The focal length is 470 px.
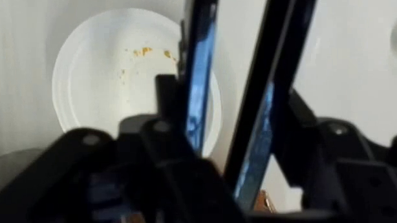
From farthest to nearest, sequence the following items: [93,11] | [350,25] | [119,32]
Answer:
[93,11] → [119,32] → [350,25]

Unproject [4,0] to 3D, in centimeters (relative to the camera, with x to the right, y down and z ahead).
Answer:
(-20.2, -11.5, 46.5)

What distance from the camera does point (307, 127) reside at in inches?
5.50

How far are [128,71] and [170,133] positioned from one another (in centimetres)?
32.9

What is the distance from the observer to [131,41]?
431 mm

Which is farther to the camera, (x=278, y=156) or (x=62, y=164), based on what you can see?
(x=278, y=156)

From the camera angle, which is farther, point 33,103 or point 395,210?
point 33,103

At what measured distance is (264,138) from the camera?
155 millimetres

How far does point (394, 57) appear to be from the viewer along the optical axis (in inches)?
15.05

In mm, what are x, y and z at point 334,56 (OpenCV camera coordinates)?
(106, -45, 394)

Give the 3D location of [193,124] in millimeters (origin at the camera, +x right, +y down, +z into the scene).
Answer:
(-2, 4, 148)

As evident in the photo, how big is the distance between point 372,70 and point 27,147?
0.351 meters

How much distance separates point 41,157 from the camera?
10.9 centimetres

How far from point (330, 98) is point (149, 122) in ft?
0.990

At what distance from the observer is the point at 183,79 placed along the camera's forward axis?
145mm

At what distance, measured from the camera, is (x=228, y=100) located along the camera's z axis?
429mm

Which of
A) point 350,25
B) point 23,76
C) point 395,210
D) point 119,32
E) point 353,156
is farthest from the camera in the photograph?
point 23,76

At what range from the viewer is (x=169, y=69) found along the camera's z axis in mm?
435

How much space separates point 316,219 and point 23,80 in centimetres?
44.2

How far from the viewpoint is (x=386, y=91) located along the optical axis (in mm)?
391

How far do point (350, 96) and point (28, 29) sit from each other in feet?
1.018

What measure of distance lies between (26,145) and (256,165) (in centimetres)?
40.8
